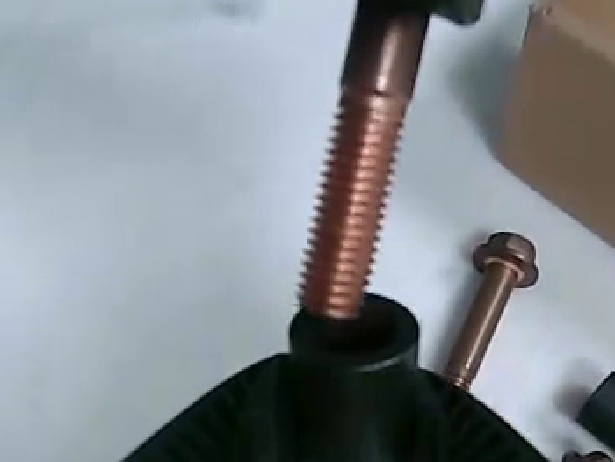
depth of point [561, 373] = 8.7 inches
deeper of point [139, 295] and point [347, 364] = point [139, 295]
less depth (point [396, 92] vs point [282, 287]) = point [396, 92]
